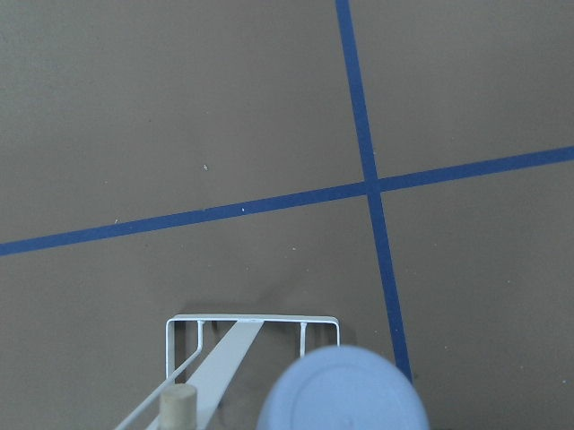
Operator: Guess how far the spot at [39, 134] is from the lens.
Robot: 0.346 m
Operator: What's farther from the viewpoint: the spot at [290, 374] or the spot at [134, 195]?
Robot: The spot at [134, 195]
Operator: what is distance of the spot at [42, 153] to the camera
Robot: 0.346 m
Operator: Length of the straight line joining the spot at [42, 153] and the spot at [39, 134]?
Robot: 0.016 m
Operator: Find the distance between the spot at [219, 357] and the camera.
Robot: 0.232 m
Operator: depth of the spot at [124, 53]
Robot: 0.336 m
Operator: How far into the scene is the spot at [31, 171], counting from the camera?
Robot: 0.347 m
